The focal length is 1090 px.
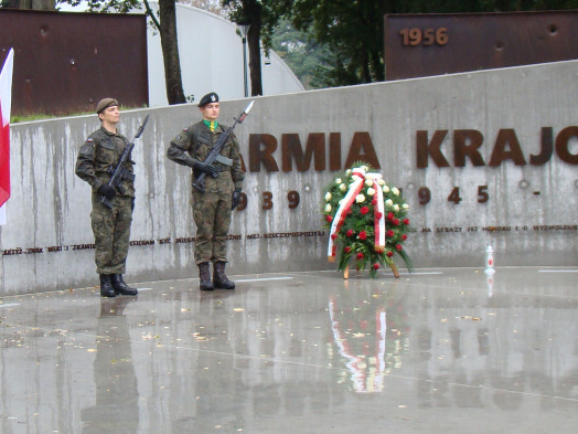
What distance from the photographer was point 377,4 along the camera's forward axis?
1191 inches

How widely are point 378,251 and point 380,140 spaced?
5.82 feet

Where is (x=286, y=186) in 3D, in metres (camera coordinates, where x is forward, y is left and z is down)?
(12.58, 0.04, -0.36)

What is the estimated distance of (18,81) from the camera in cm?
1184

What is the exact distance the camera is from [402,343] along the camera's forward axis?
7.74 metres

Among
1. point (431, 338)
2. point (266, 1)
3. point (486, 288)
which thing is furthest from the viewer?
point (266, 1)

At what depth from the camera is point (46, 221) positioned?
11.0 m

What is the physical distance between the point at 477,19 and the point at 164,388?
9.19 metres

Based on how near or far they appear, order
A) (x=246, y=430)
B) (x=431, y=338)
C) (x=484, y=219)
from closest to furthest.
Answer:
(x=246, y=430)
(x=431, y=338)
(x=484, y=219)

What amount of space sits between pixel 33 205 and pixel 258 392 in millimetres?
5349

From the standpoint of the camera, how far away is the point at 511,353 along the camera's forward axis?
739 cm

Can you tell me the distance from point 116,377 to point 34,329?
207 cm

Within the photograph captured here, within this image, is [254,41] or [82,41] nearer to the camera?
[82,41]

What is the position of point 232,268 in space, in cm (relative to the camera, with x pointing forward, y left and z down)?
(1242, 65, 59)

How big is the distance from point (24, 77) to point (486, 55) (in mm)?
5945

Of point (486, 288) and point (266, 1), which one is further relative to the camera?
point (266, 1)

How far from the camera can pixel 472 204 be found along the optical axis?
13.2 m

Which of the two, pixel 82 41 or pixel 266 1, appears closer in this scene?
pixel 82 41

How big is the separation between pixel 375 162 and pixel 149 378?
22.3ft

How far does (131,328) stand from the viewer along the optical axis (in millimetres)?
8505

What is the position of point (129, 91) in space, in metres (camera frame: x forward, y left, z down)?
(12.77, 1.89, -1.49)

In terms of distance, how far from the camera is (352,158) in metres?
12.8

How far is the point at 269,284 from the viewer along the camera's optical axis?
11.3m
